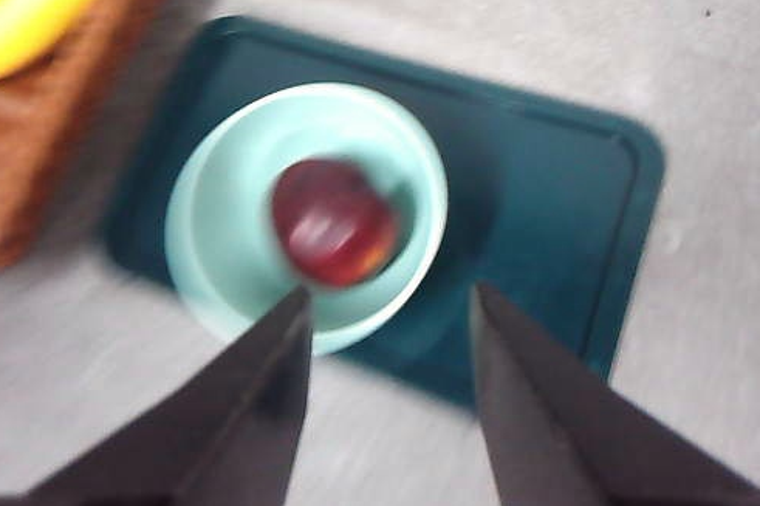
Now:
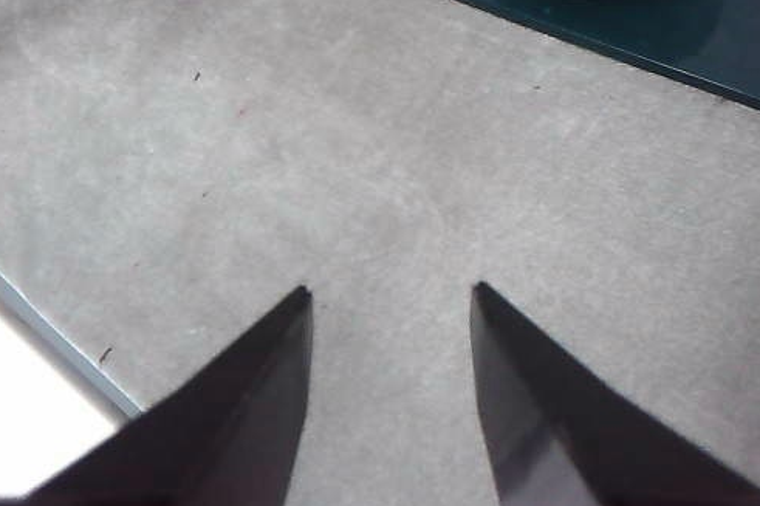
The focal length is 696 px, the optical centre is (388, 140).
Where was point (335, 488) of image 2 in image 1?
out of view
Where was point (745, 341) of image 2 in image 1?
out of view
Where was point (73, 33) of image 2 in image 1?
out of view
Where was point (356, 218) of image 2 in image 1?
out of view
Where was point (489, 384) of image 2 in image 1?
on the gripper
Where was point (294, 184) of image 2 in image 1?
out of view
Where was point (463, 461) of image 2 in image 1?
out of view
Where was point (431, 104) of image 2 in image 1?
hidden
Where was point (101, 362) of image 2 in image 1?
out of view
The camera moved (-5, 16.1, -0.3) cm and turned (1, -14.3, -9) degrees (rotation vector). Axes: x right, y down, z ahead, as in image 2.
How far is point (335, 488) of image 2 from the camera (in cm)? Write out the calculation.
Same point in image 1: out of view, so can't triangulate
Estimated depth: about 28.8 cm
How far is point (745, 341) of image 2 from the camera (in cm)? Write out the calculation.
Same point in image 1: out of view, so can't triangulate
Estimated depth: about 26.2 cm
